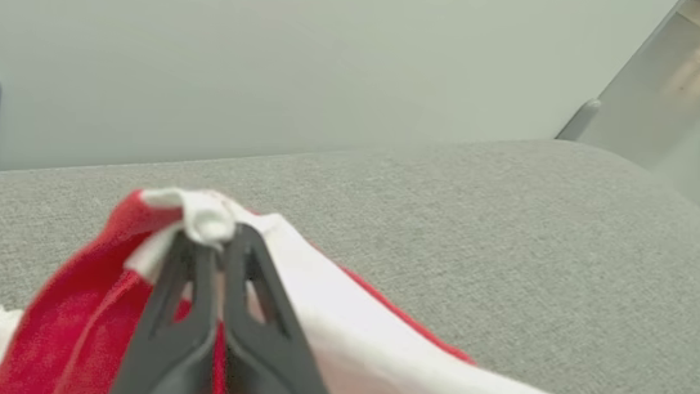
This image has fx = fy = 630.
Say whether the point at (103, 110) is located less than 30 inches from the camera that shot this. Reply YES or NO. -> YES
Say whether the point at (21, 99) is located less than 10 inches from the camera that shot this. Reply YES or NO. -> NO
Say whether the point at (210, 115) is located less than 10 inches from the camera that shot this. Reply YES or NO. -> NO
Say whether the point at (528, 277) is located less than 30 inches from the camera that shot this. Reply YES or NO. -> YES
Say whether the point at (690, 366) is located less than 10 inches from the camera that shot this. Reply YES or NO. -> NO
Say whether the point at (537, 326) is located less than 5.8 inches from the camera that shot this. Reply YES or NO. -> NO
